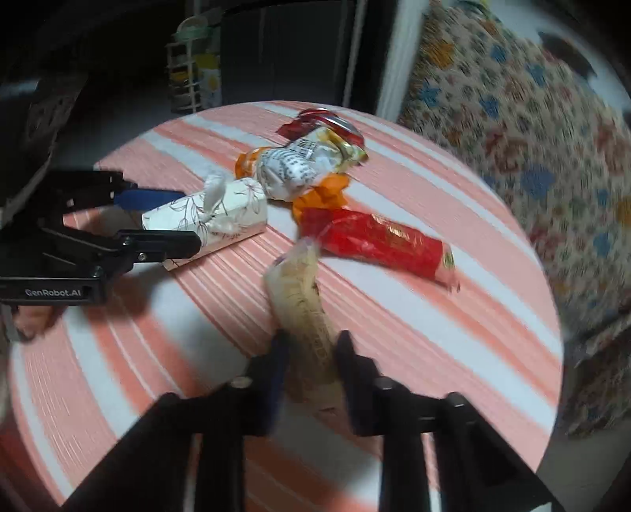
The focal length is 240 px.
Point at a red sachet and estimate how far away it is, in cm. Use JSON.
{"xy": [349, 233], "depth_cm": 17.0}
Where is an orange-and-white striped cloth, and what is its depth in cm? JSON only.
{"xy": [182, 331], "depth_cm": 14.2}
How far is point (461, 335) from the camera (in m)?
0.15
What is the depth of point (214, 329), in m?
0.15
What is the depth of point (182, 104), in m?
1.34
